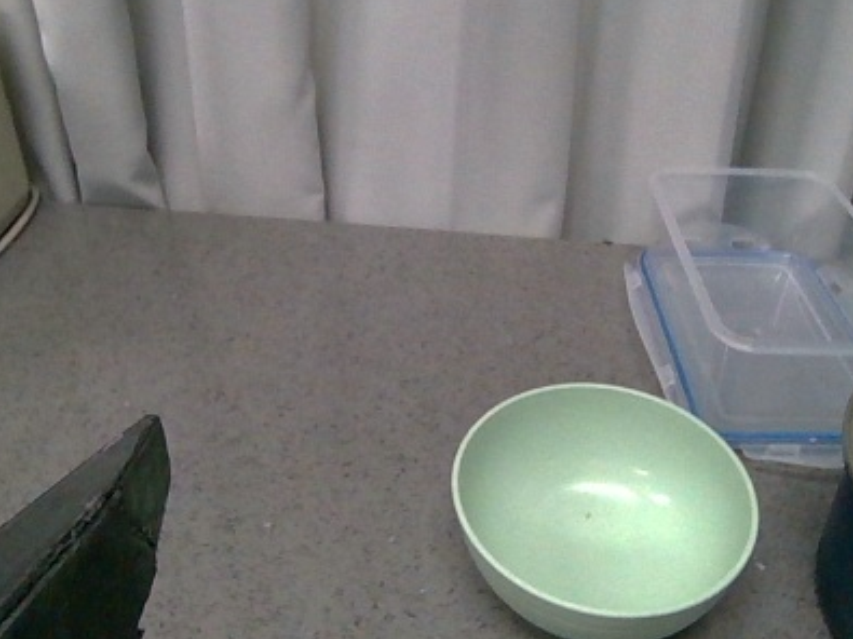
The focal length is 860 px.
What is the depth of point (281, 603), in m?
0.397
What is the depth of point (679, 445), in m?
0.424
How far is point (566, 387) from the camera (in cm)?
43.8
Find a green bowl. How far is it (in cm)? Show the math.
Location: (605, 512)
Edges: (498, 406), (705, 613)
Apparent span = √((705 − 498)² + (613 − 406)²) = 293 px
Physical span ≈ 13.3 cm
Depth = focal length × physical span ÷ apparent span = 860 × 13.3 ÷ 293 = 39.0 cm
